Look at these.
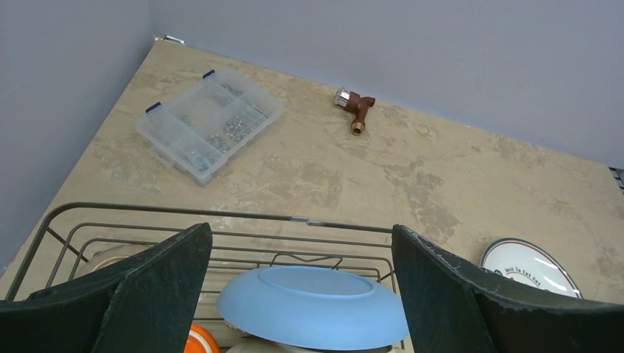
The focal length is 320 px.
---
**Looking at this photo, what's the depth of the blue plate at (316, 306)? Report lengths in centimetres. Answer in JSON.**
{"value_cm": 26.0}

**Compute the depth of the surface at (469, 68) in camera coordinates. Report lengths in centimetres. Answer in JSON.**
{"value_cm": 63.2}

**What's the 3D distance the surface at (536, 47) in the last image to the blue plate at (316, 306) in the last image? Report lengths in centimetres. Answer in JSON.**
{"value_cm": 63.2}

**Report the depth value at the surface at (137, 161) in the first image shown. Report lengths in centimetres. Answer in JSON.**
{"value_cm": 47.4}

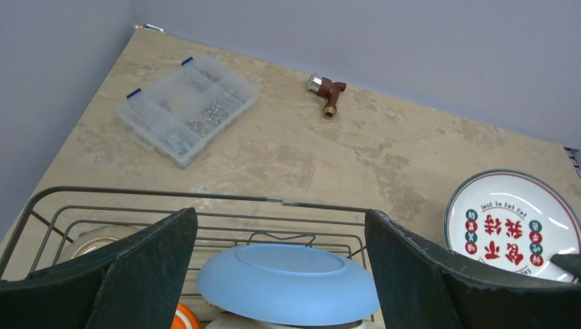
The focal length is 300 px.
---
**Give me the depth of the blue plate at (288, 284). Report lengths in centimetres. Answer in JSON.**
{"value_cm": 25.3}

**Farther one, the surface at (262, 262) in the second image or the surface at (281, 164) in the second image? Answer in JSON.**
{"value": "surface at (281, 164) in the second image"}

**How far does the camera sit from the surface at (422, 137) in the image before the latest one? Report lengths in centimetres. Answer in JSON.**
{"value_cm": 67.1}

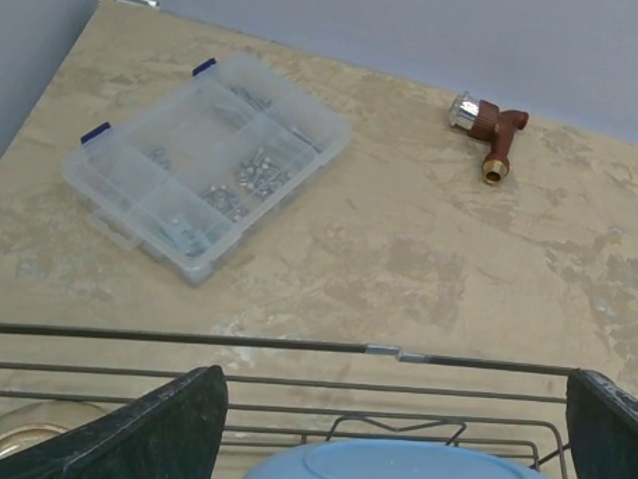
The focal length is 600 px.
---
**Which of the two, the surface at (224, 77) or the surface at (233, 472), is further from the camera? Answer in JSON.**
{"value": "surface at (224, 77)"}

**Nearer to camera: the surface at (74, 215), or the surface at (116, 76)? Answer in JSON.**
{"value": "surface at (74, 215)"}

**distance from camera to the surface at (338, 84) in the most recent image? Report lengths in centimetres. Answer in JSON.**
{"value_cm": 64.7}

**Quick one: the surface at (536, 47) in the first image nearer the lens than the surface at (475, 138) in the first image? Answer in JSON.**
{"value": true}

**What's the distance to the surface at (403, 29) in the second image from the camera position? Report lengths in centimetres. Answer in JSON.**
{"value_cm": 58.4}

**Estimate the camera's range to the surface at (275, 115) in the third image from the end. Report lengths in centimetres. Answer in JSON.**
{"value_cm": 54.7}

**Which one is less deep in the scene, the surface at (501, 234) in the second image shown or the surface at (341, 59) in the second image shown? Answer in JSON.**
{"value": "surface at (501, 234) in the second image shown"}

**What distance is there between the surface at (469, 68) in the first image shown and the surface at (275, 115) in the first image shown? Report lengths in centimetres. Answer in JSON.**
{"value_cm": 40.2}

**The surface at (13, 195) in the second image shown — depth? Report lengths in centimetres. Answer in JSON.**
{"value_cm": 38.9}

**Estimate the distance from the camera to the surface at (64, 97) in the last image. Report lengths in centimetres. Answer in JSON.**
{"value_cm": 58.5}

